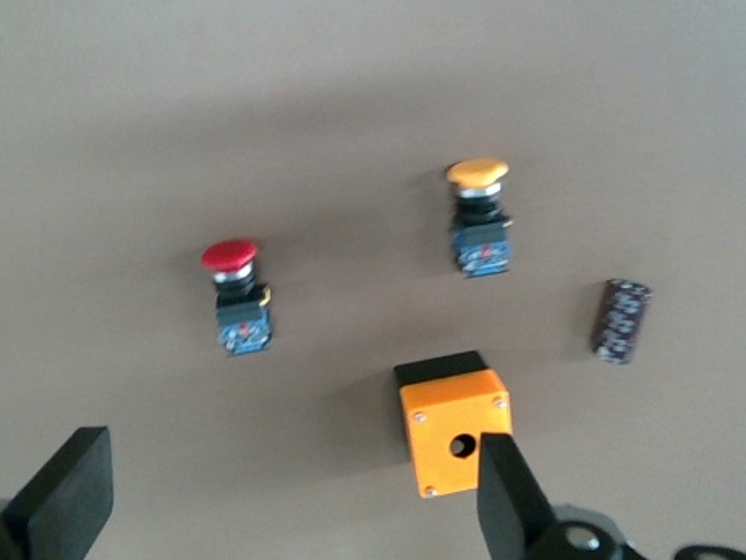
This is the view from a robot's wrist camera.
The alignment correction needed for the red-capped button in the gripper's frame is 6.6 centimeters left and 0.2 centimeters up.
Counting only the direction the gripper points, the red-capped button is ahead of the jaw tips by 27.7 centimeters.
